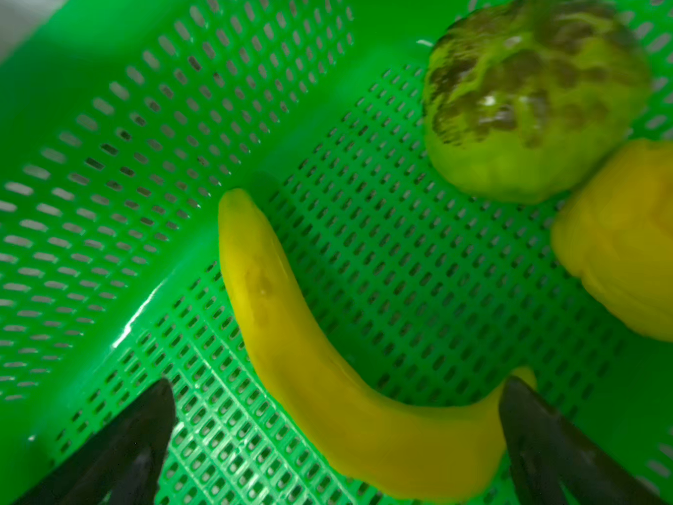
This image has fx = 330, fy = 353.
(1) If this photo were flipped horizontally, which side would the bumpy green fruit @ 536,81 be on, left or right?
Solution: left
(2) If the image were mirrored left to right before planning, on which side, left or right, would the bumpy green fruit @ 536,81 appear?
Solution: left
